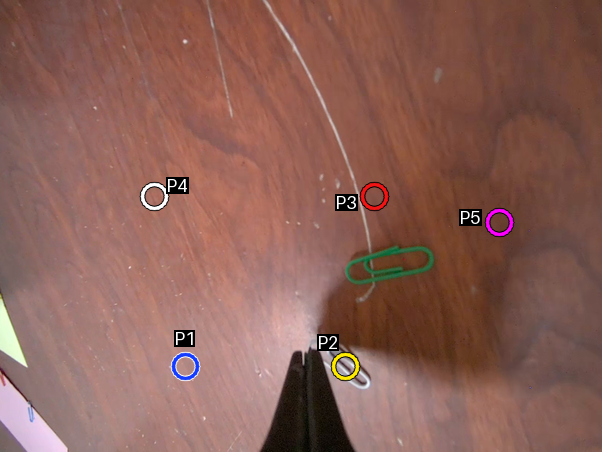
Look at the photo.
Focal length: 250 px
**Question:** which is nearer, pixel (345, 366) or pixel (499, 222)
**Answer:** Pixel (499, 222)

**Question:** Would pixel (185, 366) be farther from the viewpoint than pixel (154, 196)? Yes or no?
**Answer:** Yes

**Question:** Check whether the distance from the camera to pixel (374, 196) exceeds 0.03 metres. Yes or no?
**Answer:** Yes

